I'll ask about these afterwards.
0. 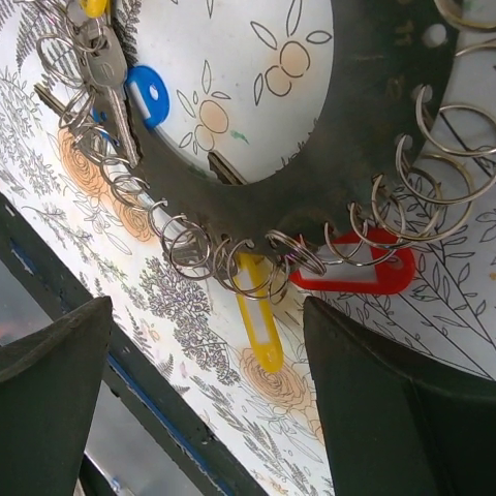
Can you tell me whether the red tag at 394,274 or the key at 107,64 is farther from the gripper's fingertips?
The key
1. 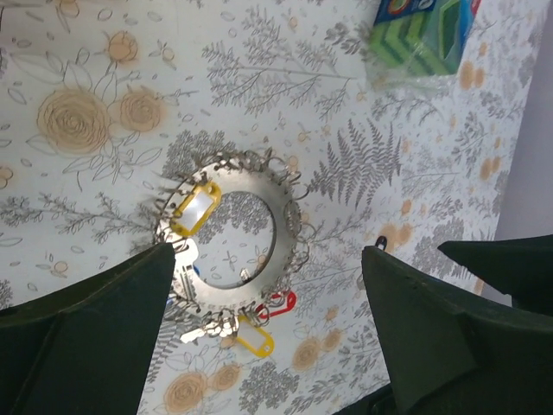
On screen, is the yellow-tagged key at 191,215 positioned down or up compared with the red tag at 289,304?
Up
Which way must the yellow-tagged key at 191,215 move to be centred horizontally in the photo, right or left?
Right
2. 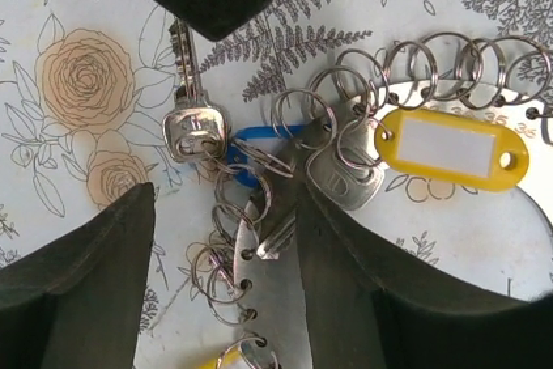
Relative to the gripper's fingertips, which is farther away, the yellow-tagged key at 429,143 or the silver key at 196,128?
The yellow-tagged key
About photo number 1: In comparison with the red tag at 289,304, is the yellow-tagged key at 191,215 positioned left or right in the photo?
Left
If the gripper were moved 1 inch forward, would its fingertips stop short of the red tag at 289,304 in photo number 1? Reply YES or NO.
YES
